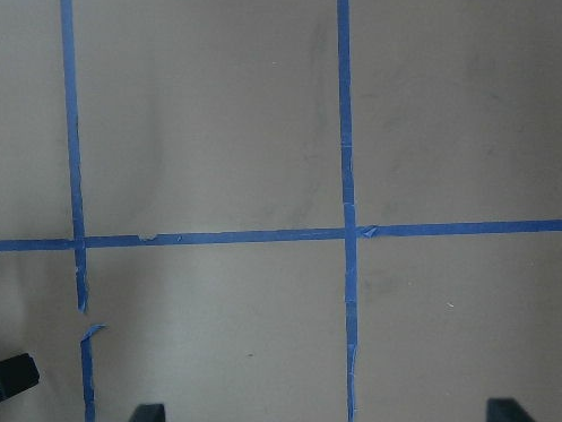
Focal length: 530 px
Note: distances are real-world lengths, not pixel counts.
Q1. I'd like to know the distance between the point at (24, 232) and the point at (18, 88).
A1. ~12.8 cm

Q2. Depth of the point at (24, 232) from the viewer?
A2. ~47.6 cm

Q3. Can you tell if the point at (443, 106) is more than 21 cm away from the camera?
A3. Yes

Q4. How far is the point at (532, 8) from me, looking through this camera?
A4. ~45.3 cm

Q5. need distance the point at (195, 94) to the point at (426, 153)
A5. ~21.0 cm

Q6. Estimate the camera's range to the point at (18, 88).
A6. ~47.1 cm

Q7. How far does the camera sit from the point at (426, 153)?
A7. ~46.2 cm

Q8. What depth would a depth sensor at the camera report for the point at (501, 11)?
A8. ~45.4 cm

